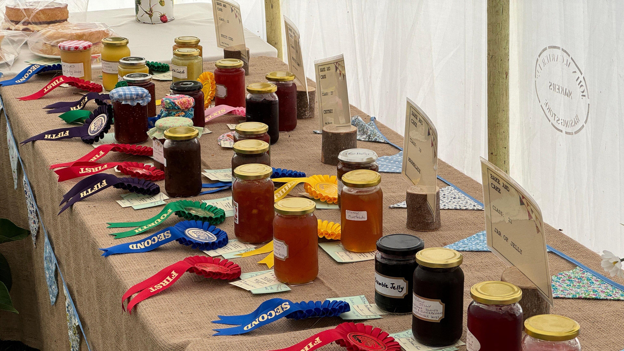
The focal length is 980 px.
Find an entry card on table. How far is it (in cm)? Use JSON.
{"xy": [515, 227], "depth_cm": 131.4}
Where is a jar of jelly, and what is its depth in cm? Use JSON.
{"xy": [438, 297], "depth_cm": 123.2}
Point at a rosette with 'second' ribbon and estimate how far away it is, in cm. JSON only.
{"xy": [277, 313], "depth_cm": 132.4}
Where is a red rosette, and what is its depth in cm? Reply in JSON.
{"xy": [213, 267], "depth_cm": 145.4}
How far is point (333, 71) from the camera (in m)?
1.882
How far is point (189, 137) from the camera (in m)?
1.669
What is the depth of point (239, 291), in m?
1.428
